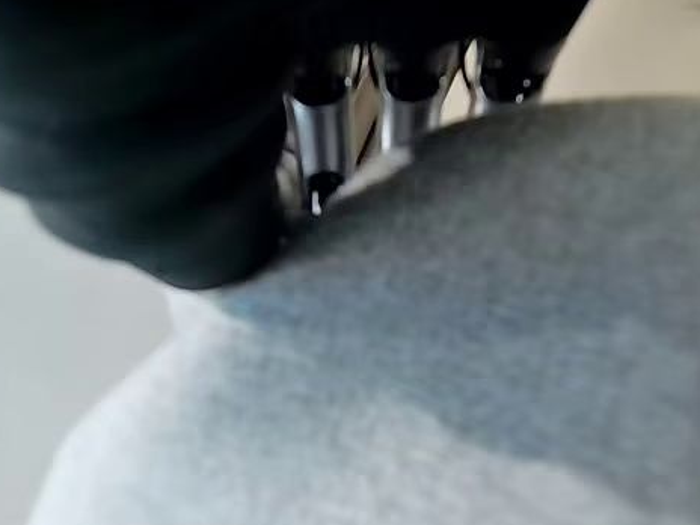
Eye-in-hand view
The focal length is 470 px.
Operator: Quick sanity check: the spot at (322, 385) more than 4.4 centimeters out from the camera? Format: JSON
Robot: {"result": true}
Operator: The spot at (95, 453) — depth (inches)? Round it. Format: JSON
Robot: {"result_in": 3}
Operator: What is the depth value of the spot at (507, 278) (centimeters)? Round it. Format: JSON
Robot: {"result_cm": 8}
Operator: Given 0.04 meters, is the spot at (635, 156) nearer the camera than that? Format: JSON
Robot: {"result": false}
